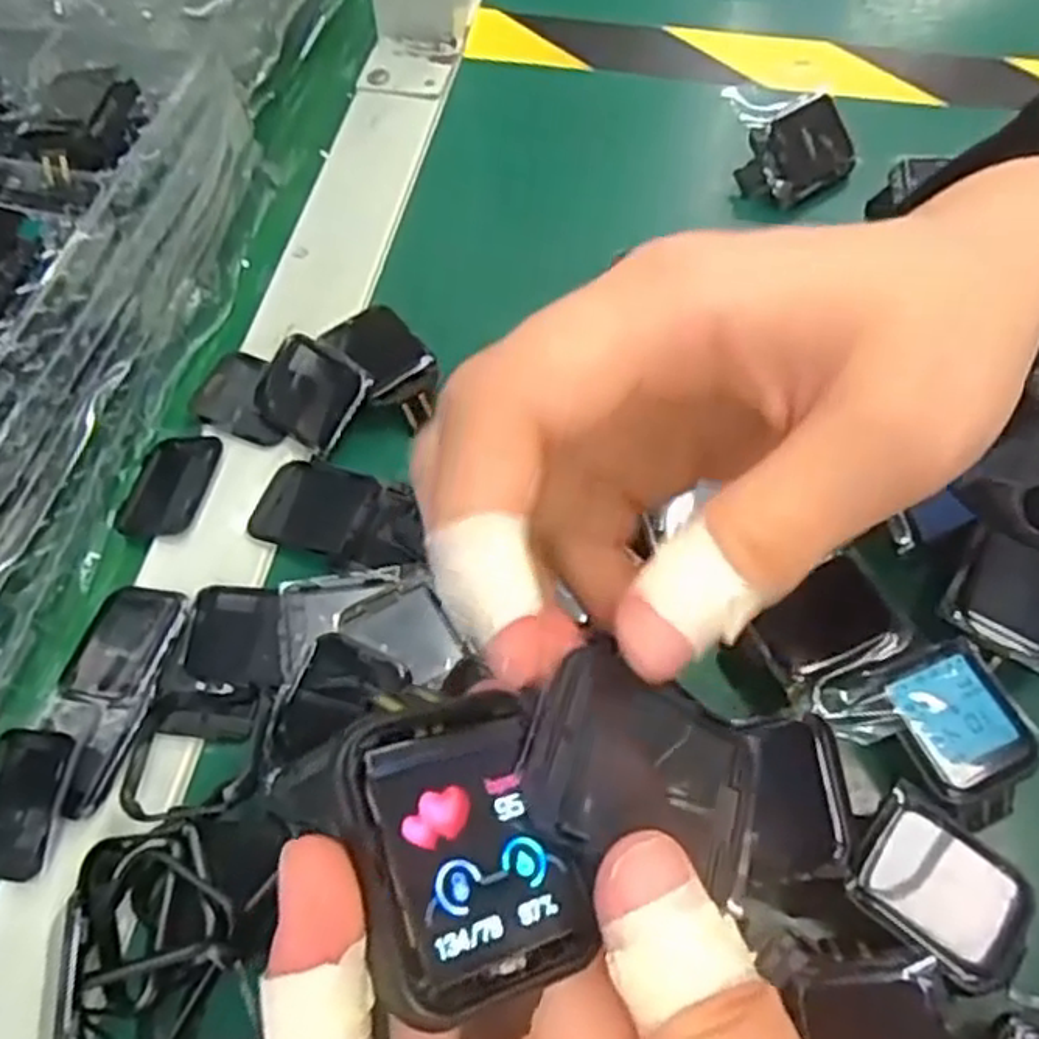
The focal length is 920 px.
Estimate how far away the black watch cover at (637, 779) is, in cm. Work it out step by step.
Edge pixels: (533, 713), (744, 862)
Actual size ≈ 4.3 cm
Apparent size = √((744 - 533)² + (862 - 713)²) = 258 px
Distance = focal length · actual size / apparent size = 920 · 4.3 / 258 = 15.3 cm
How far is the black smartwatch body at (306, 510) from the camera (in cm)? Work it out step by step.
Edge pixels: (263, 492), (365, 524)
Actual size ≈ 3.5 cm
Apparent size = √((365 - 263)² + (524 - 492)²) = 107 px
Distance = focal length · actual size / apparent size = 920 · 3.5 / 107 = 30.1 cm
